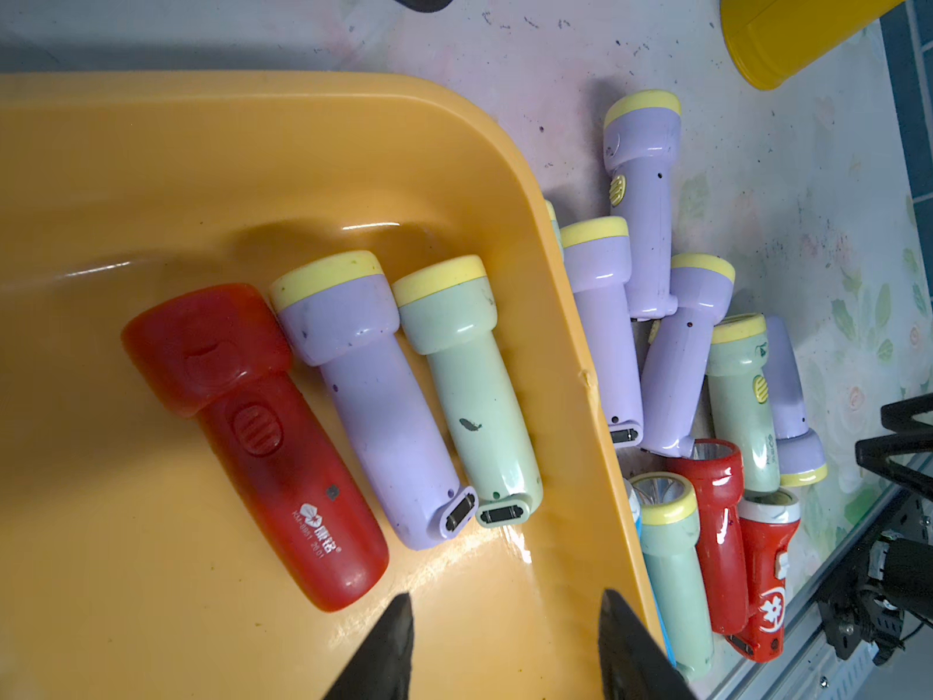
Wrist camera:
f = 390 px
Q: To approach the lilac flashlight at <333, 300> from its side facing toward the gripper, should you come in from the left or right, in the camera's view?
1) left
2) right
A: 2) right
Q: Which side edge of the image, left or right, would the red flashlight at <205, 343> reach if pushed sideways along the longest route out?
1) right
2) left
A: 1) right
